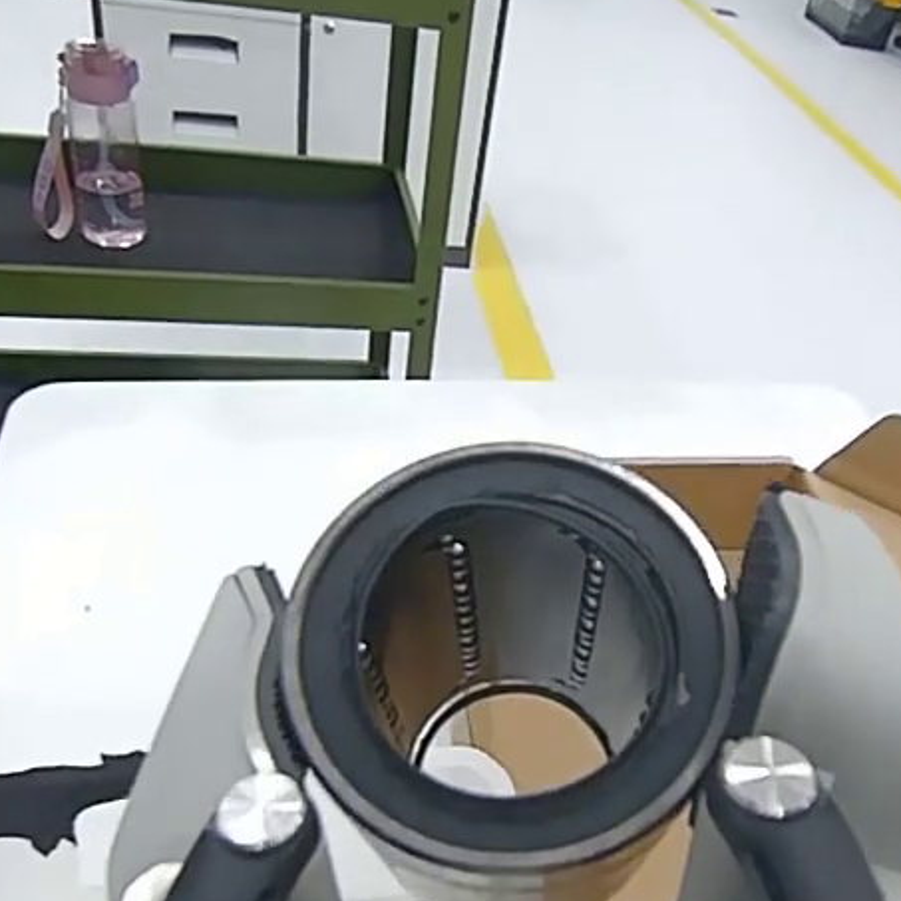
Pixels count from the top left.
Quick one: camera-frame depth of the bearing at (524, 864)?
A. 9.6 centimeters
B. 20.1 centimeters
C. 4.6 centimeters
A

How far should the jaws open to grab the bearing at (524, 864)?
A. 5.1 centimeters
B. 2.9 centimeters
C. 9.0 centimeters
A

